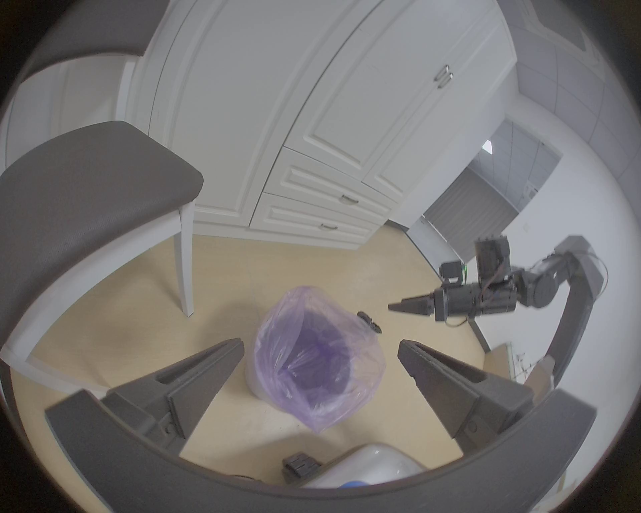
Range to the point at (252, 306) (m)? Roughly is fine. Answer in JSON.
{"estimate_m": 0.58}
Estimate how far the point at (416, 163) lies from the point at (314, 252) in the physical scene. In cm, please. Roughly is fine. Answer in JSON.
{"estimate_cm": 73}
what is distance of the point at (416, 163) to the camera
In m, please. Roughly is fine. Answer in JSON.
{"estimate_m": 0.76}
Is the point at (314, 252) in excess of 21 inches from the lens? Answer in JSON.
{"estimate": true}
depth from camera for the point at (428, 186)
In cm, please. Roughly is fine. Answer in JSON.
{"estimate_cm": 191}
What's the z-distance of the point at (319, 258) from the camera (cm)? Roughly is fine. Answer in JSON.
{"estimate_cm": 97}
